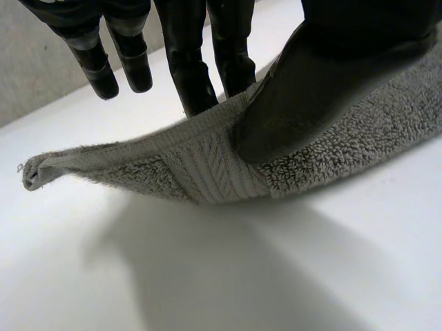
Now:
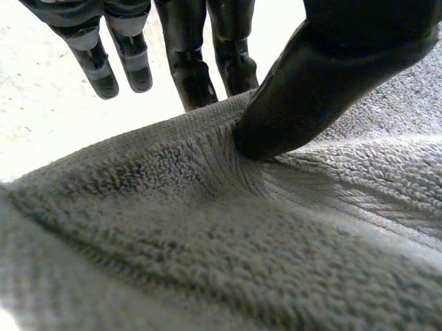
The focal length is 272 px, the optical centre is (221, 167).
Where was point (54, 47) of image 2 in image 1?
out of view
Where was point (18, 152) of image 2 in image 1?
out of view
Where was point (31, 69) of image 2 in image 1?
out of view
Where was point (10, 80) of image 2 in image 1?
out of view
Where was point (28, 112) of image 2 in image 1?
out of view
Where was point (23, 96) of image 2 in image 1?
out of view
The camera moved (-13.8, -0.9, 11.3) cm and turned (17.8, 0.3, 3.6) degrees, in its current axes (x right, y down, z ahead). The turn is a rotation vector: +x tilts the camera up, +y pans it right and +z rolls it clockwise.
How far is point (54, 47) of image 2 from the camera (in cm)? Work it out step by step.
In image 1: out of view, so can't triangulate
Depth by eye ≈ 46.1 cm
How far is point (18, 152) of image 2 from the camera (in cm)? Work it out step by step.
In image 1: out of view, so can't triangulate
Depth by eye ≈ 44.7 cm
